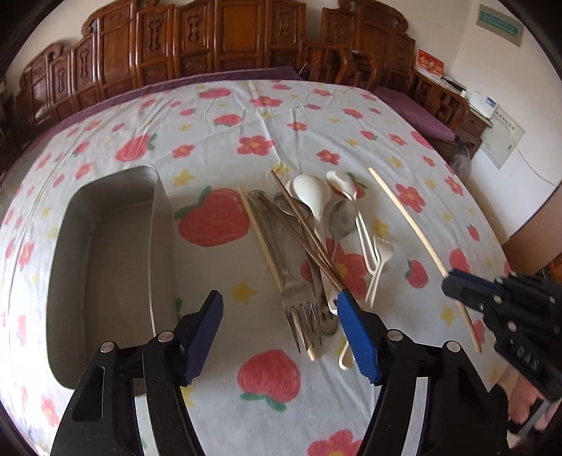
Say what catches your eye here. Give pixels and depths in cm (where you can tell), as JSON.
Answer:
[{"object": "chopstick", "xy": [411, 223]}, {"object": "flowered tablecloth", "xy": [245, 116], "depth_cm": 34.8}, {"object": "empty metal tin", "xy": [105, 259], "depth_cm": 17.7}]

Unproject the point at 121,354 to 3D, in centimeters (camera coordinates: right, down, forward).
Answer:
(-6.6, 4.8, 6.2)

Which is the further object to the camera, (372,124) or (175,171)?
(372,124)

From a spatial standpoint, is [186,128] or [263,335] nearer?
[263,335]

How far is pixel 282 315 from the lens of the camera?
175 mm

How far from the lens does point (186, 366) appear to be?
6.5 cm

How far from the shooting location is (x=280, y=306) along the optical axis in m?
0.179

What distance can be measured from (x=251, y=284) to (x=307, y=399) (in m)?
0.112

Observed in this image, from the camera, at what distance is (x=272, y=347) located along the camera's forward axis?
160 mm

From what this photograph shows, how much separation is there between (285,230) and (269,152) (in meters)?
0.134

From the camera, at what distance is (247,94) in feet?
1.355

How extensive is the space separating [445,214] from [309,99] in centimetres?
37.9

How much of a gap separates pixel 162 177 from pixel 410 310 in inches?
13.25

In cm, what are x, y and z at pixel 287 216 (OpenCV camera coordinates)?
(0.7, -2.4, 23.0)

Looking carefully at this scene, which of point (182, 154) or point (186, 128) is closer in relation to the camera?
point (182, 154)

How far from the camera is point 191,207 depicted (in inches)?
8.88

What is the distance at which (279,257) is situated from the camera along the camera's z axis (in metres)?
0.205

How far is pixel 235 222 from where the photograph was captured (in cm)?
22.0
